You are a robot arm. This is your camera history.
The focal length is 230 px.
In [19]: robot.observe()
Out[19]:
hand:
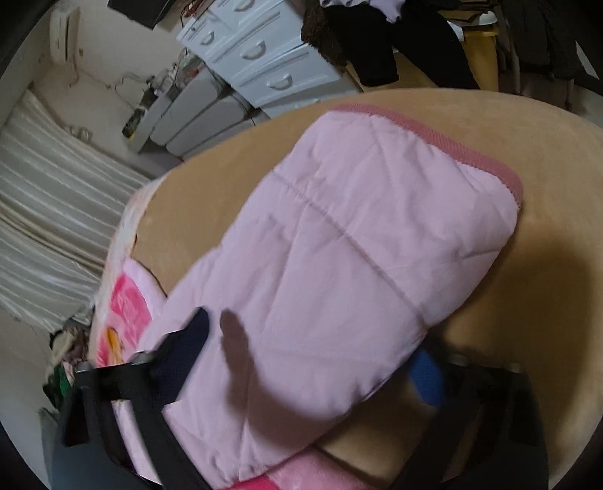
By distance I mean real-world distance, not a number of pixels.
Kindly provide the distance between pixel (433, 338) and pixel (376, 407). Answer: 4.2 cm
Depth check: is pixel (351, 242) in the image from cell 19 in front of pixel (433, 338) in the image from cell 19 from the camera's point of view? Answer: No
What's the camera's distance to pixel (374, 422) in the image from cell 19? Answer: 8.0 cm
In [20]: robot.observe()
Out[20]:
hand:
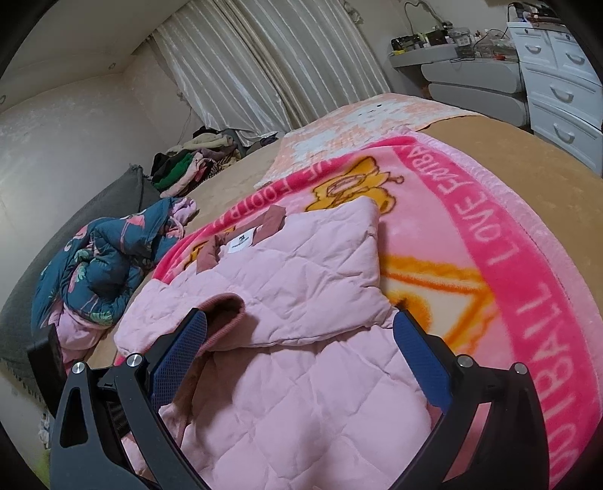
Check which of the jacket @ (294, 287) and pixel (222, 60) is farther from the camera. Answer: Pixel (222, 60)
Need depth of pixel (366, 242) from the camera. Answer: 25.6 cm
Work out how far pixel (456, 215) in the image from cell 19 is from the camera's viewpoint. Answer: 7.7 cm
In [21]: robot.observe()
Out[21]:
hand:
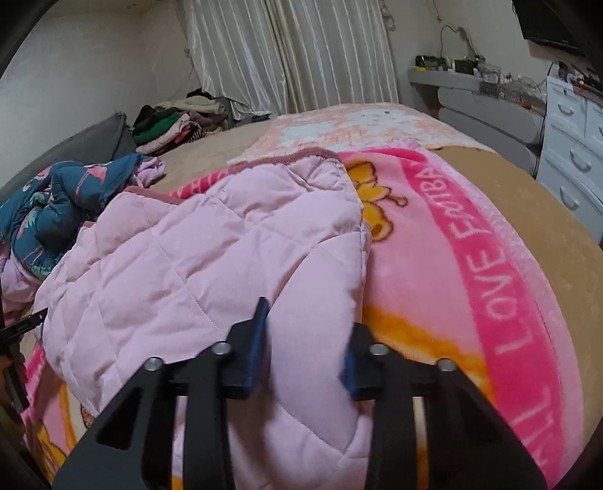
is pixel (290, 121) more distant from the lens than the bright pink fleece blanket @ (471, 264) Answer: Yes
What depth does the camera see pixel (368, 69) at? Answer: 182.3 cm
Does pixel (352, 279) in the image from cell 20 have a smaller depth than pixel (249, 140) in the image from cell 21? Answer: Yes
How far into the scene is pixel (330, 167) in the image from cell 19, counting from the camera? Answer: 12.5 cm
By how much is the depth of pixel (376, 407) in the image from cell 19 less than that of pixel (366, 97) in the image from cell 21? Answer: 197.0 cm
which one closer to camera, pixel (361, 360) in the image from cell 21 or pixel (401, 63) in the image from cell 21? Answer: Pixel (361, 360) in the image from cell 21
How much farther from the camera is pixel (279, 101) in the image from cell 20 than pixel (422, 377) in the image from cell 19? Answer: 207.1 cm
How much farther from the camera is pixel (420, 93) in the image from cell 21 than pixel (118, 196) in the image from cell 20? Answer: 38.3 cm
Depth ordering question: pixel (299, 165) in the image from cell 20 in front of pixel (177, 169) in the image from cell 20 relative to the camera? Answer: Yes
